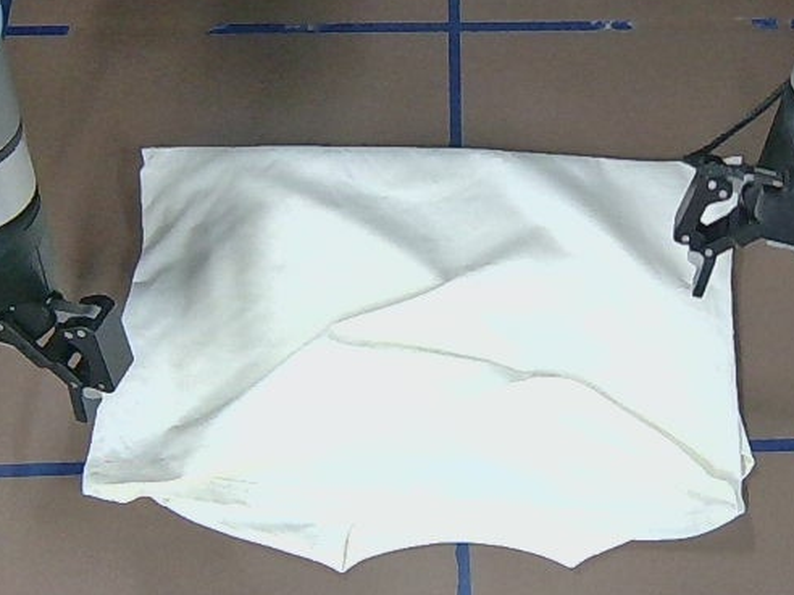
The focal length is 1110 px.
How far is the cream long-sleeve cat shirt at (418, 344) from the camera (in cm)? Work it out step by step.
Real size ~ 32.4 cm
Edge pixels: (418, 145), (418, 544)
Size in pixels = 544 - 145 = 399 px
Distance = focal length * real size / size in pixels = 1110 * 32.4 / 399 = 90.1 cm
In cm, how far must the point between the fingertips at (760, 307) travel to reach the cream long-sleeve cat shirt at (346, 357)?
30.6
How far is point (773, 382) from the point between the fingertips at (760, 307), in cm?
11.5
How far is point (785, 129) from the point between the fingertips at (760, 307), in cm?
16.7
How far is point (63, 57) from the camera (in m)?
0.96
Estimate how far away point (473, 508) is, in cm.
80.8
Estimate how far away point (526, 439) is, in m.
0.83
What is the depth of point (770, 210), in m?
0.71
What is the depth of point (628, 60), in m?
0.99
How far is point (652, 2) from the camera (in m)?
1.02
